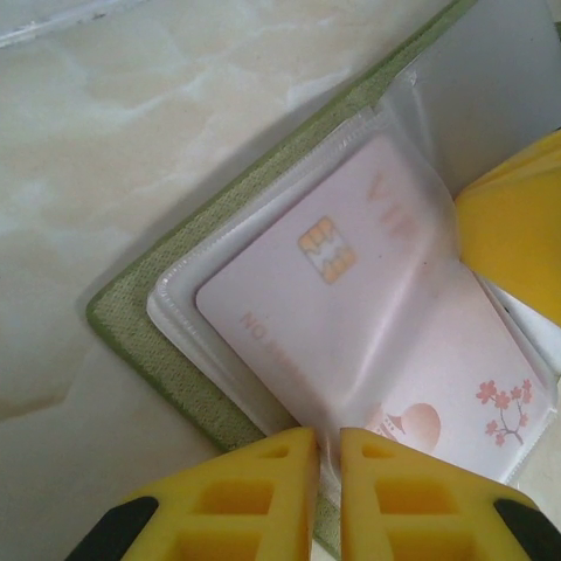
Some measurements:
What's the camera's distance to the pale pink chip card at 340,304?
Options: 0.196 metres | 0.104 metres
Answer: 0.104 metres
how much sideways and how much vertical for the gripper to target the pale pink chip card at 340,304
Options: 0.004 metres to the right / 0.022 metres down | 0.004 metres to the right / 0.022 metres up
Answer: 0.004 metres to the right / 0.022 metres up
